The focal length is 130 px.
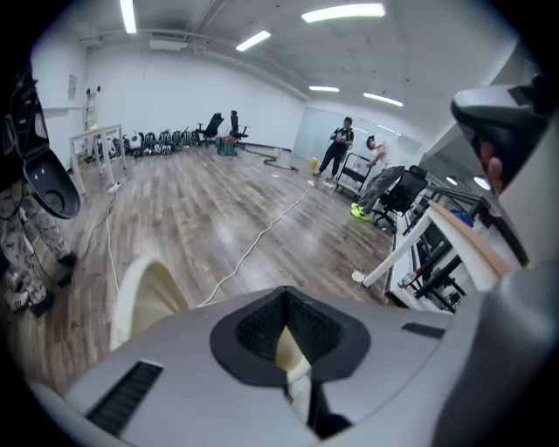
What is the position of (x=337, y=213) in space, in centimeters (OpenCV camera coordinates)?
(79.9, -13.1, 181.9)

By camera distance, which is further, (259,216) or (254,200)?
(254,200)

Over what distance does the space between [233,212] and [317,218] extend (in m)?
0.94

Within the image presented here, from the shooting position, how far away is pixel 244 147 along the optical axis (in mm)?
4048

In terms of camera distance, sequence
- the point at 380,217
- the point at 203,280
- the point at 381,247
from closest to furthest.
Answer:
1. the point at 203,280
2. the point at 381,247
3. the point at 380,217

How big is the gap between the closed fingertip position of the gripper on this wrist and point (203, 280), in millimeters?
769

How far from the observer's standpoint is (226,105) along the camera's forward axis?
3.38 meters

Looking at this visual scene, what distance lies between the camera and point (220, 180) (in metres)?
1.70

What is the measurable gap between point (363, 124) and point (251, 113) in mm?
4292

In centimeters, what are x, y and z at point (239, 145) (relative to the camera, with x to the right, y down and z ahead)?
(-156.0, -284.3, 431.9)

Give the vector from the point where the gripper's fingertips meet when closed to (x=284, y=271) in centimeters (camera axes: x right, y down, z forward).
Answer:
(0.6, 27.7, 75.2)

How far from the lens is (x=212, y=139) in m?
3.83

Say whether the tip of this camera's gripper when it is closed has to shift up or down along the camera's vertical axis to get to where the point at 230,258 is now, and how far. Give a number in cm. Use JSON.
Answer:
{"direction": "down", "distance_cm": 18.9}

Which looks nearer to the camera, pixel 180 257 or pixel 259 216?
pixel 180 257

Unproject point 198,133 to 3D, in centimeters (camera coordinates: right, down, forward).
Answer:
(-262.5, -281.8, 326.5)

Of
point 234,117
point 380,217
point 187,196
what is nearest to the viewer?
point 187,196

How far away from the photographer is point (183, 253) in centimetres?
74.3

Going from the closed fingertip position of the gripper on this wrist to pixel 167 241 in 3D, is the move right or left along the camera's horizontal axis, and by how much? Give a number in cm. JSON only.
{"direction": "left", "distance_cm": 83.1}

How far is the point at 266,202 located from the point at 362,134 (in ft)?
17.10

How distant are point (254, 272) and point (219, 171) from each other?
1.85m

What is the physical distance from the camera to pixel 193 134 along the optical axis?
3146 millimetres

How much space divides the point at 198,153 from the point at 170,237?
9.236ft

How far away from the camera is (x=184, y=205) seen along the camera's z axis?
3.618 ft

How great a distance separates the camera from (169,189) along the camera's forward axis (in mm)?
1248

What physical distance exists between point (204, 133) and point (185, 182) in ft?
10.21

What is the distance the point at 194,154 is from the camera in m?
2.54

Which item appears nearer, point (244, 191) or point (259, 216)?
point (259, 216)
